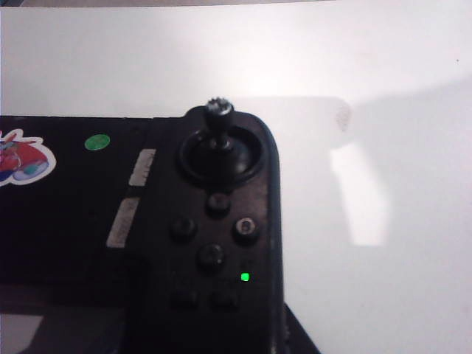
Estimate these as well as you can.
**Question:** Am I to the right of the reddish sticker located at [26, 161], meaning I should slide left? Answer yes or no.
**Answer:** yes

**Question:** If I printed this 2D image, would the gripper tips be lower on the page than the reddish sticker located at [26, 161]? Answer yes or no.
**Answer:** yes

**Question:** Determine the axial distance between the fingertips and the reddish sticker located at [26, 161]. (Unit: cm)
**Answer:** 5.2 centimeters

